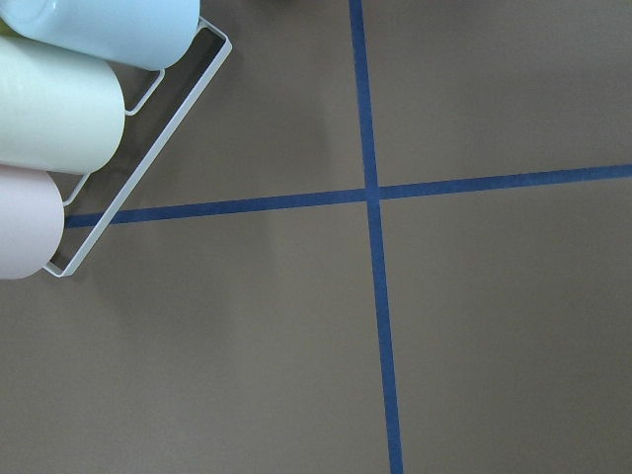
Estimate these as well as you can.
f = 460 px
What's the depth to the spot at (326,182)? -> 0.356 meters
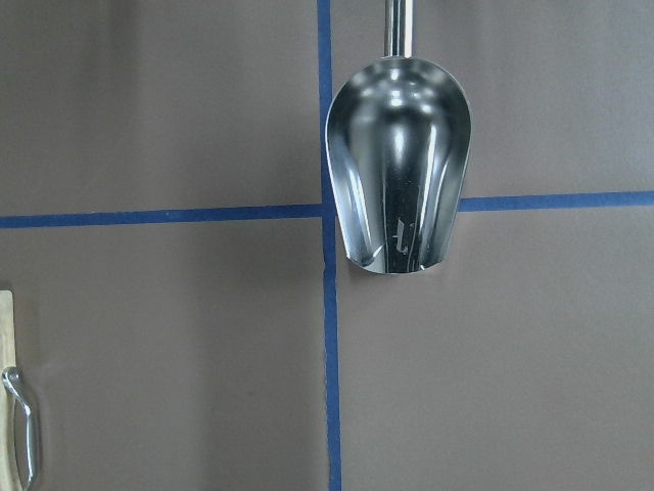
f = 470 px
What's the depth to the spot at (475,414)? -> 0.348 meters
